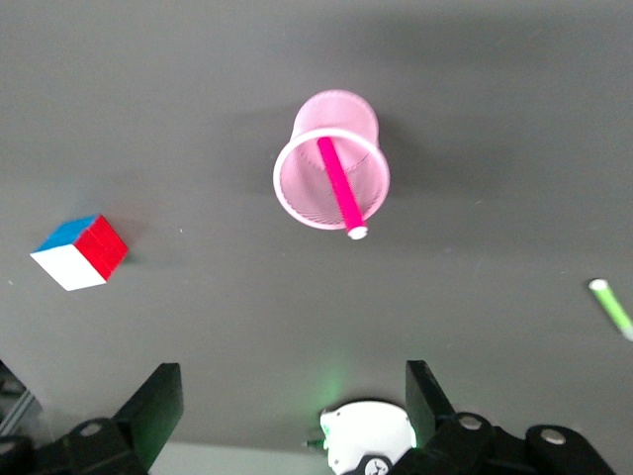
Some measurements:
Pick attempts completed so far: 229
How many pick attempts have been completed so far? 229 pick attempts
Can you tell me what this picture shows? A grey surface holds a pink cup with a pink marker in it, a cube with blue, red and white faces, a green marker and a white rounded device, with black gripper fingers at the bottom edge.
Tell me the distance from the viewpoint to the pink cup at pixel <330, 163>. Tell me briefly. Somewhere near 322 mm.
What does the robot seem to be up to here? It seems to be putting markers into a cup.
How far is the spot at pixel <505, 315> from me, looking through this camera? Tell me briefly. The camera is 522 mm from the spot at pixel <505, 315>.
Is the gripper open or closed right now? The gripper is open, with its two black fingers spread apart.
